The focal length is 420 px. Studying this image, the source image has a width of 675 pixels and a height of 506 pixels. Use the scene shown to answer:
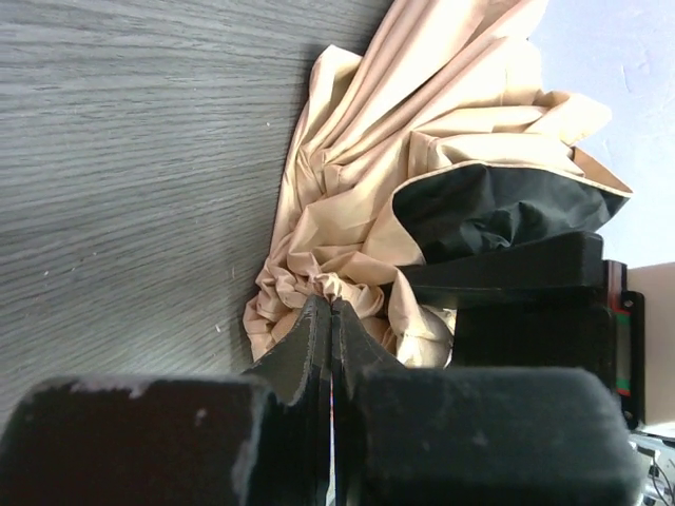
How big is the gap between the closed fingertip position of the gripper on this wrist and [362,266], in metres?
0.028

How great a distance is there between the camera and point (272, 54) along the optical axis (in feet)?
0.540

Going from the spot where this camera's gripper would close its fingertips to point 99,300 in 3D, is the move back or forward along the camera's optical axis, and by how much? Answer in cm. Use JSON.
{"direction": "back", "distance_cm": 2.8}

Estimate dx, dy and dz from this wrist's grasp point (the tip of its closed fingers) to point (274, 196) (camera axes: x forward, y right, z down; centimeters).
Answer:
(3.1, -2.4, -4.4)

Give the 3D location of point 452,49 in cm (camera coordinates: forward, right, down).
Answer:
(21.0, 5.8, -10.5)

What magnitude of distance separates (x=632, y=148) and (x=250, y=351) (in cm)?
67.4

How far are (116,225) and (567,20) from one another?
717mm

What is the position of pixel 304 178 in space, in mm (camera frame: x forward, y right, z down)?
(186, -15, -34)

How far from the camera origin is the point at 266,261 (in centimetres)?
17.9

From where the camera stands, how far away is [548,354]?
0.162m

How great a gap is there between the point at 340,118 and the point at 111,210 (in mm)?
109

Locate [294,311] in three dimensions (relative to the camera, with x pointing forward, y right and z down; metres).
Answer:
(0.169, -0.018, 0.023)

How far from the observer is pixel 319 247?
7.26 inches

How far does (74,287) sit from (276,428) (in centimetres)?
9.7

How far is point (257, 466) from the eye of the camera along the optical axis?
0.038 m

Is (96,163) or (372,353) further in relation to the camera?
(96,163)

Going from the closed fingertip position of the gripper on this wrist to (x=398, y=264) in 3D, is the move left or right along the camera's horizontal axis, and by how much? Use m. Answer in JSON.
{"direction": "right", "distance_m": 0.030}

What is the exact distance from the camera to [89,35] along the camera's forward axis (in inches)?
4.21

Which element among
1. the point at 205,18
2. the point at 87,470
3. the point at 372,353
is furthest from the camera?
the point at 205,18

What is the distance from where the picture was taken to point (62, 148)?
4.18 inches

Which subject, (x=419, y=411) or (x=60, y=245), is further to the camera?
(x=60, y=245)

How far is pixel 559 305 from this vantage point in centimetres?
16.4

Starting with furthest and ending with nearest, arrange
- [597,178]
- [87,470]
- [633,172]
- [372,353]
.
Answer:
[633,172] → [597,178] → [372,353] → [87,470]

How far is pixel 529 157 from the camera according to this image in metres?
0.208

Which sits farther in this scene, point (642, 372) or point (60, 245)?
point (642, 372)

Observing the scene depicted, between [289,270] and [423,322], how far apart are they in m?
0.060

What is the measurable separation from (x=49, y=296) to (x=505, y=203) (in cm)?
17.8
